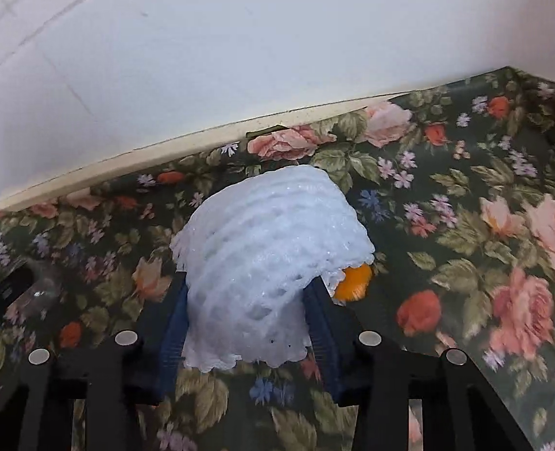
The camera sees the point at (383, 404) at a depth of 54 millimetres.
From the point at (269, 265) to the point at (330, 96) it is 176 millimetres.
Checking the point at (330, 96) against the point at (269, 265), the farther from the camera turns out to be the point at (330, 96).
The camera is separated from the point at (58, 306) by 199 millimetres.
Of the point at (73, 152) and the point at (144, 31), the lower depth value goes to the point at (144, 31).
